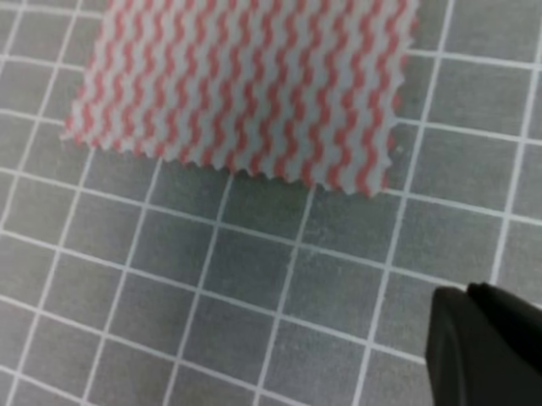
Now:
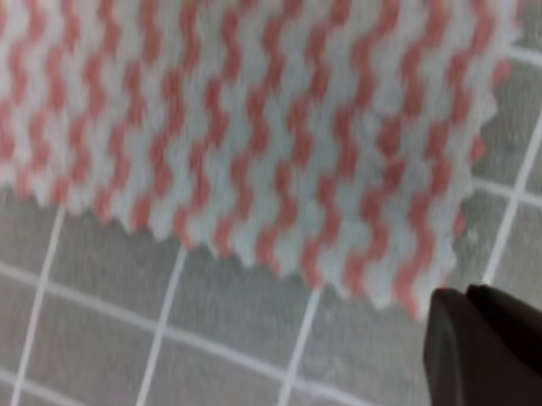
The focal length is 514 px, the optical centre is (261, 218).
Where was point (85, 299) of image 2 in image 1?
[171, 212]
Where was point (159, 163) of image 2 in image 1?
[218, 128]
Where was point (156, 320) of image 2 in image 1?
[214, 219]
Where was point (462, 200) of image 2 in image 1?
[391, 128]
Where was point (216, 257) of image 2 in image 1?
[251, 175]
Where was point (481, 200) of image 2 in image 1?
[402, 129]
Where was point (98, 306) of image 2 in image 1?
[179, 215]
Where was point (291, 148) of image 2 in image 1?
[294, 112]
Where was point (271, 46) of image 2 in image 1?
[281, 61]
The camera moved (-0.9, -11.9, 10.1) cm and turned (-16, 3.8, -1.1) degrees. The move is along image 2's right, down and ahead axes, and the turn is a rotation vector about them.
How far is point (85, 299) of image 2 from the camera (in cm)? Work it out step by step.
Same point in image 1: (171, 212)
Lens distortion: small
Without the rotation = (171, 212) rotated by (16, -3.8, 1.1) degrees = (132, 61)
Shift in y = 61 - 299 = -238 px
Pixels from centre = 61 - 218 = -157 px
Depth = (focal length * move down - pixels from centre * move ahead) / shift = (514 * (-11.9) - (-157) * 10.1) / (-238) = (-6116.6 - (-1585.7)) / (-238) = -4530.9 / (-238) = 19.0 cm
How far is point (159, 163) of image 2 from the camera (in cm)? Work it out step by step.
Same point in image 1: (218, 128)
Lens distortion: small
Without the rotation = (218, 128) rotated by (16, -3.8, 1.1) degrees = (181, -35)
Shift in y = -35 - 163 = -198 px
Pixels from centre = -35 - 218 = -253 px
Depth = (focal length * move down - pixels from centre * move ahead) / shift = (514 * (-11.9) - (-253) * 10.1) / (-198) = (-6116.6 - (-2555.3)) / (-198) = -3561.3 / (-198) = 18.0 cm
